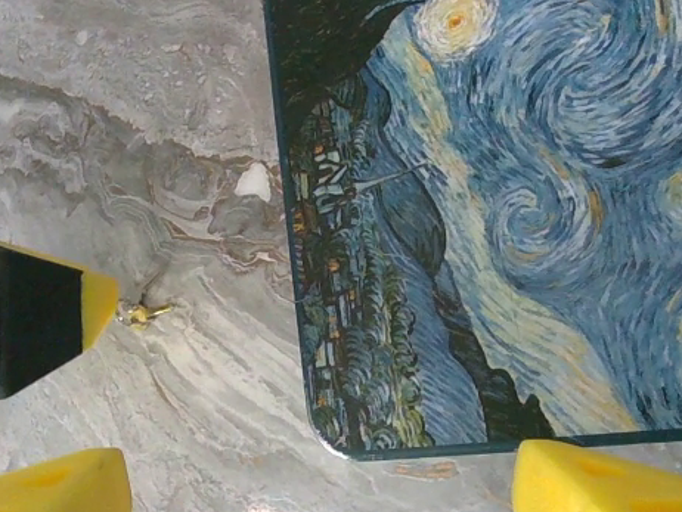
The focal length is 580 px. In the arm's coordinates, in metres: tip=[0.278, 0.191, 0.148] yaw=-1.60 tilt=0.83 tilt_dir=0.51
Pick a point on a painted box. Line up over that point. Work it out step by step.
Painted box: at (549, 165)
Going straight down, the gripper lands at: (436, 444)
Offset right in the image ≈ 0.034 m
Offset up in the image ≈ 0.066 m
Image right, in the arm's axes = (cos(yaw), sin(yaw)) = (cos(-1.60), sin(-1.60)) = (-0.029, -1.000)
Image up, in the arm's axes = (-sin(yaw), cos(yaw)) = (1.000, -0.029)
Move = offset right × image right + offset up × image up = 0.034 × (-0.029, -1.000) + 0.066 × (1.000, -0.029) = (0.065, -0.036) m
Goal = tip + move = (0.278, 0.191) + (0.065, -0.036) = (0.343, 0.155) m
Distance to move = √(0.065² + (-0.036)²) = 0.074 m
Already lined up (within 0.02 m)? 0.074 ≥ 0.02, so no
